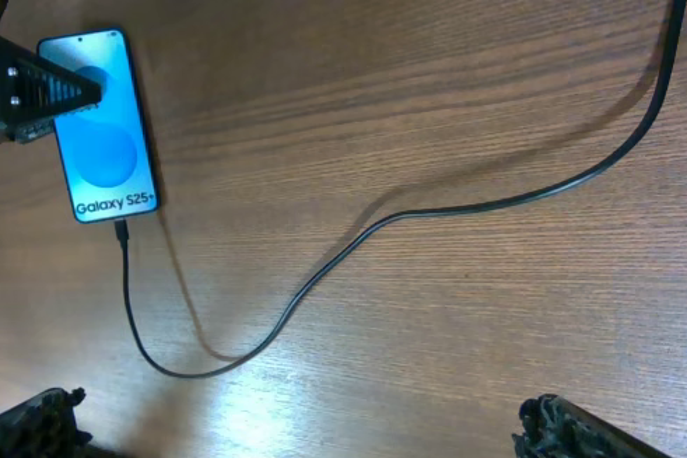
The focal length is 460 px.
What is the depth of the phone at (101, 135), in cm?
39.1
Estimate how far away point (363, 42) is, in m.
0.28
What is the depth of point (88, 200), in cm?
40.2
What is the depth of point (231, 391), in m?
0.41
